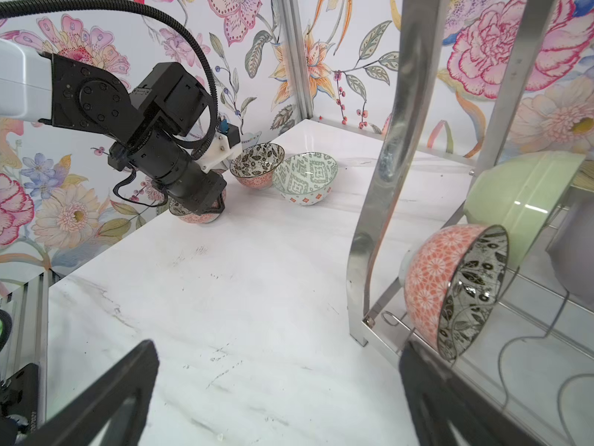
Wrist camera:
Question: What's the z-distance of pixel x=218, y=137 from the camera?
Answer: Around 15.0 inches.

Question: How much extra distance from the camera does pixel x=151, y=238 have compared with pixel x=193, y=398?
Answer: Around 7.9 inches.

Question: What's the distance to pixel x=462, y=297 from the camera position?
Answer: Around 11.0 inches.

Question: Depth-wise, which is further back, pixel x=303, y=259 or pixel x=454, y=351?
Answer: Pixel x=303, y=259.

Question: How far apart, point to point, are pixel x=303, y=259 and pixel x=454, y=351?
Answer: Around 8.2 inches.

